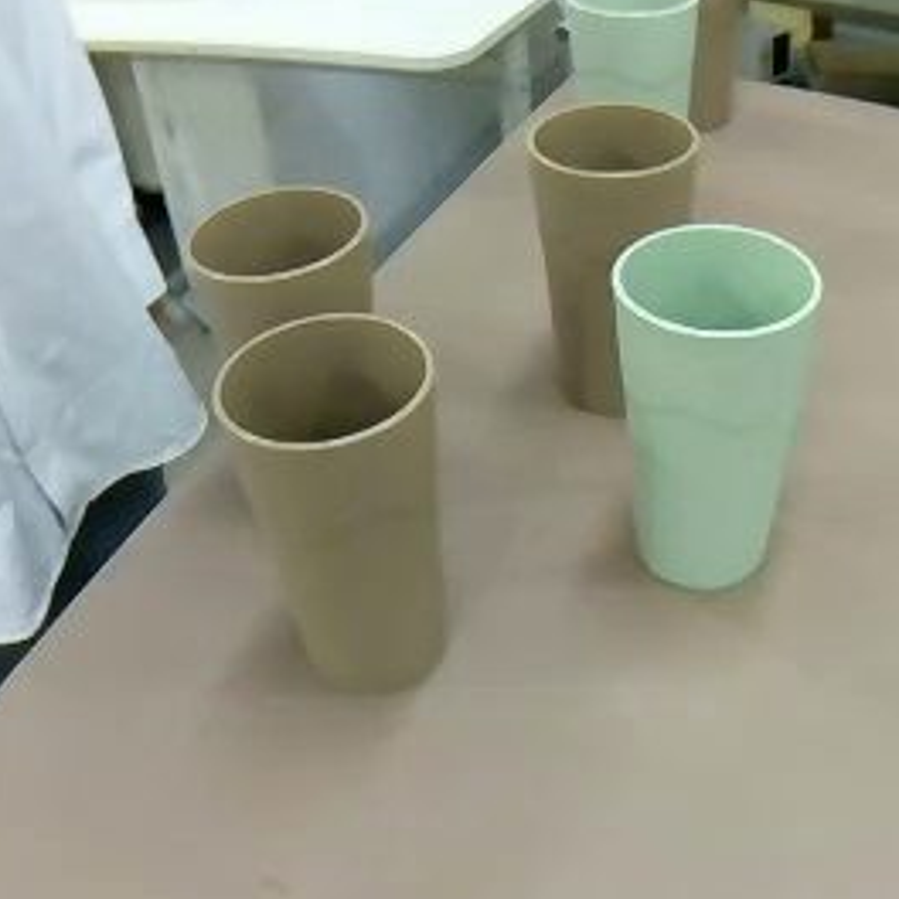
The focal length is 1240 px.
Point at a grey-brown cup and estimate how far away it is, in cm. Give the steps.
Location: (321, 403)
Edges: (321, 318), (339, 689)
Span in the image = √((339 - 321)² + (689 - 318)²) = 371 px
True span ≈ 16.9 cm
Depth = focal length × true span / span in the image = 1240 × 16.9 / 371 = 56.5 cm
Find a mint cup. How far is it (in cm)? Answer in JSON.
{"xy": [723, 396], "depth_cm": 50.2}
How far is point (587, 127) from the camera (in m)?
0.638
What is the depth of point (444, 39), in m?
1.150
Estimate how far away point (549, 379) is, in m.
0.728
